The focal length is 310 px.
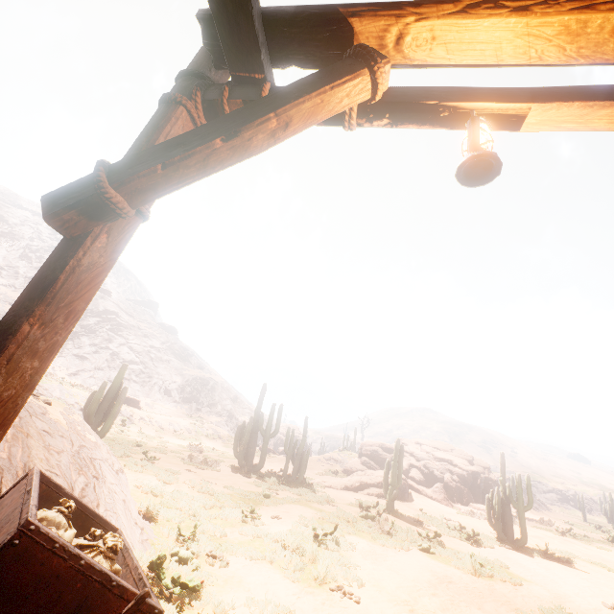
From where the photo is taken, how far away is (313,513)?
38.0 ft

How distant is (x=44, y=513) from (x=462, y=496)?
1127 inches

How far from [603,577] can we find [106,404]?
74.5 ft

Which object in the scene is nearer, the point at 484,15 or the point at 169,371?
the point at 484,15

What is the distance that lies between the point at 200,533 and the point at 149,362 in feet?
154

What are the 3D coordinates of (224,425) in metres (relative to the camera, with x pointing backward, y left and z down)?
(-45.72, 12.22, 17.64)

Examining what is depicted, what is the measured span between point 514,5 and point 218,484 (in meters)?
15.2

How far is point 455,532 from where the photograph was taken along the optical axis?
1377cm

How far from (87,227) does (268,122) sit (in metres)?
1.19

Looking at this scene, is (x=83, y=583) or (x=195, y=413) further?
(x=195, y=413)

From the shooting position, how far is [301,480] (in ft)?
59.6

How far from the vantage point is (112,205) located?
5.49 feet

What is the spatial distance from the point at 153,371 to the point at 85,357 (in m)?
9.24

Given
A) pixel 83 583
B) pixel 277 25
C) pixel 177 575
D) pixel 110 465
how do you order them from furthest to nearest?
pixel 110 465 > pixel 177 575 > pixel 277 25 > pixel 83 583

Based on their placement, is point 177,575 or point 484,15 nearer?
point 484,15

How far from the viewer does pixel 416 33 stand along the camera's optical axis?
6.31 feet

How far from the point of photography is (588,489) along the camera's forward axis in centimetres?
5847

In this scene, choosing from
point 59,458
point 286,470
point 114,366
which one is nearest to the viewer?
point 59,458

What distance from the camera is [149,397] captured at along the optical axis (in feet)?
139

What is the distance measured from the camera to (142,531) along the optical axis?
606cm

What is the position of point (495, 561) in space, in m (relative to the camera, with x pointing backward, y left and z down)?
(-10.33, -6.34, 8.57)

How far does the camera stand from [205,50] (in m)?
2.49

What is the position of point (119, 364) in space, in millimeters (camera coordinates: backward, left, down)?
(-43812, 26767, 8146)
